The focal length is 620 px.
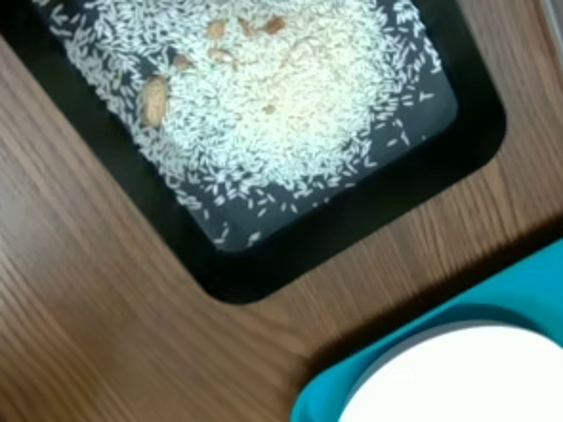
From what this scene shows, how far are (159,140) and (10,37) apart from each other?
88 mm

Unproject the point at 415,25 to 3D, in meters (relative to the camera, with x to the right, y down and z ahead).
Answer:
(0.072, -0.101, 0.330)

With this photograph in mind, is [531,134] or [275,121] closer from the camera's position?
[275,121]

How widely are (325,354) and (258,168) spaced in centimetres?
14.3

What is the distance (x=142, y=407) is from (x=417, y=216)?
0.710ft

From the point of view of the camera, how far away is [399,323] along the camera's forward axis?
41.7cm

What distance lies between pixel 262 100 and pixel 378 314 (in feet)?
0.55

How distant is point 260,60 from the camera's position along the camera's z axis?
12.75 inches

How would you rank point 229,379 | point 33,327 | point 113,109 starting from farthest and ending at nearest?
1. point 229,379
2. point 33,327
3. point 113,109

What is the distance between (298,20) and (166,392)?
0.25 meters

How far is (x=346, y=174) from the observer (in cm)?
36.2

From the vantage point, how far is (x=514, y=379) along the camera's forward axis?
1.462 ft

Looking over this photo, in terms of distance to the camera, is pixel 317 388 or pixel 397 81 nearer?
pixel 397 81

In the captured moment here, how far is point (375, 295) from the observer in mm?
404

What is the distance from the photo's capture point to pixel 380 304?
40.8 centimetres

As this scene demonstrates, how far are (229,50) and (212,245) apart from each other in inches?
4.56

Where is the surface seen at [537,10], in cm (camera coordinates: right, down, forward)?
(14.4, -11.2, 33.9)

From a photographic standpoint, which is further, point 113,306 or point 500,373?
point 500,373

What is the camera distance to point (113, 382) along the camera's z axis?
401mm

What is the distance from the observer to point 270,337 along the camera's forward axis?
1.330ft

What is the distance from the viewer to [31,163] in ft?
1.09

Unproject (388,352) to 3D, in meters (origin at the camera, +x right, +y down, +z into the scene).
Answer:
(0.071, 0.093, 0.415)

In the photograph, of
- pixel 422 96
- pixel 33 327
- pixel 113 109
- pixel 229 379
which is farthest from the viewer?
pixel 229 379
